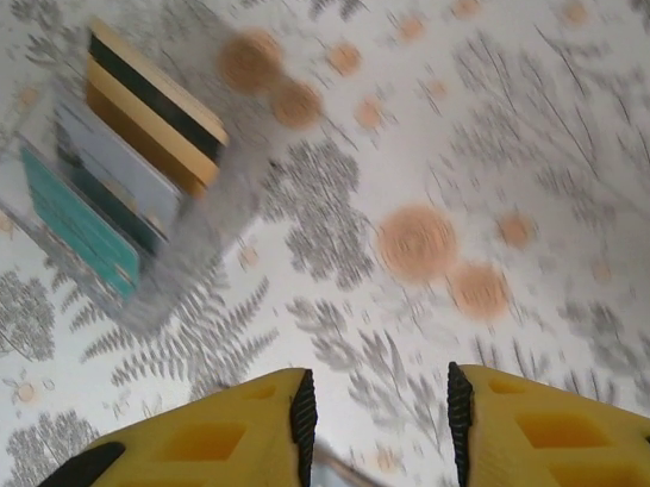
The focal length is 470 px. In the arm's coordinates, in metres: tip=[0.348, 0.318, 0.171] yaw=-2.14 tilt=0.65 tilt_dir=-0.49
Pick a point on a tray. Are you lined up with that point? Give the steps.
Tray: at (199, 242)
Spot straight below the gripper: (396, 339)
Gap right in the picture ~ -0.104 m
Gap up in the picture ~ 0.052 m
Picture right, in the arm's axes = (cos(yaw), sin(yaw)) = (cos(-2.14), sin(-2.14)) = (-0.539, -0.842)
Picture up, in the arm's axes = (-sin(yaw), cos(yaw)) = (0.842, -0.539)
Move = gap right * picture right + gap up * picture up = -0.104 * (-0.539, -0.842) + 0.052 * (0.842, -0.539) = (0.100, 0.060) m
Target = tip + move = (0.348, 0.318) + (0.100, 0.060) = (0.448, 0.378) m
Length of the move = sqrt(0.100**2 + 0.060**2) = 0.117 m
Lined up (within 0.02 m)? 0.117 >= 0.02, so no
